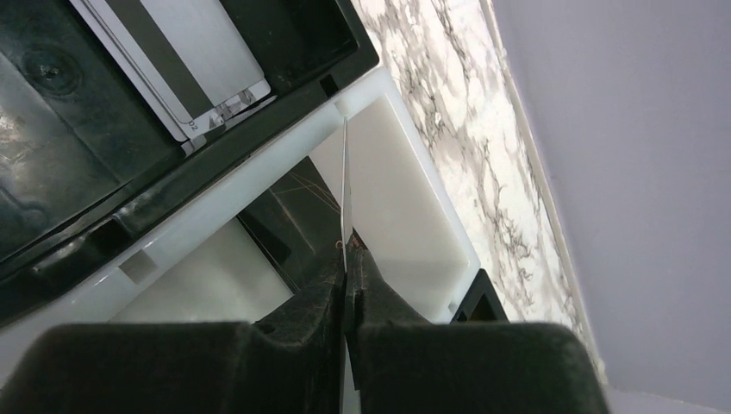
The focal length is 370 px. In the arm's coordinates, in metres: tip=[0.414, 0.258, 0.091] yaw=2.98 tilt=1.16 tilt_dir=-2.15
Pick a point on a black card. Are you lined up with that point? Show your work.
Black card: at (289, 221)
Spot straight below the gripper: (265, 255)
Offset right in the picture ≈ 0.012 m
Offset up in the picture ≈ 0.018 m
Picture right, in the arm's axes = (cos(yaw), sin(yaw)) = (cos(2.98), sin(2.98)) = (-0.987, 0.161)
Picture up, in the arm's axes = (-sin(yaw), cos(yaw)) = (-0.161, -0.987)
Move = offset right × picture right + offset up × picture up = 0.012 × (-0.987, 0.161) + 0.018 × (-0.161, -0.987) = (-0.015, -0.016) m
Target = tip + move = (0.414, 0.258) + (-0.015, -0.016) = (0.399, 0.242) m
Distance to move = √((-0.015)² + (-0.016)²) = 0.022 m
Lined up (within 0.02 m)? 0.022 ≥ 0.02, so no
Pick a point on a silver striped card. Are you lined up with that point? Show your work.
Silver striped card: at (184, 65)
Spot straight below the gripper: (265, 255)
Offset right in the picture ≈ -0.048 m
Offset up in the picture ≈ 0.085 m
Picture right, in the arm's axes = (cos(yaw), sin(yaw)) = (cos(2.98), sin(2.98)) = (-0.987, 0.161)
Picture up, in the arm's axes = (-sin(yaw), cos(yaw)) = (-0.161, -0.987)
Move = offset right × picture right + offset up × picture up = -0.048 × (-0.987, 0.161) + 0.085 × (-0.161, -0.987) = (0.034, -0.092) m
Target = tip + move = (0.414, 0.258) + (0.034, -0.092) = (0.448, 0.166) m
Distance to move = √(0.034² + (-0.092)²) = 0.098 m
Lined up (within 0.02 m)? 0.098 ≥ 0.02, so no
